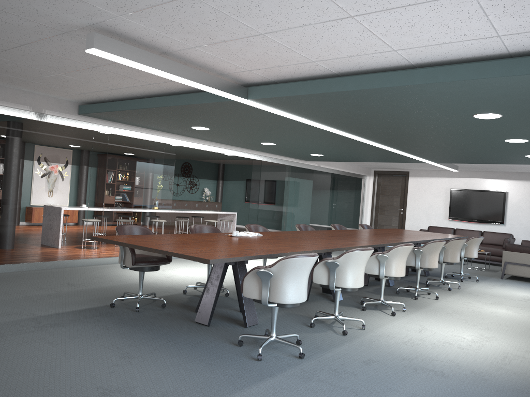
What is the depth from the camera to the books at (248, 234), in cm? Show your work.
Opposite edges: (238, 233), (262, 234)
True size parallel to the image plane ~ 26.6 cm
Apparent size = sqrt((262 - 238)**2 + (234 - 233)**2) = 24 px
Focal length ~ 460 px
Depth = focal length * true size / apparent size = 460 * 26.6 / 24 = 509.8 cm
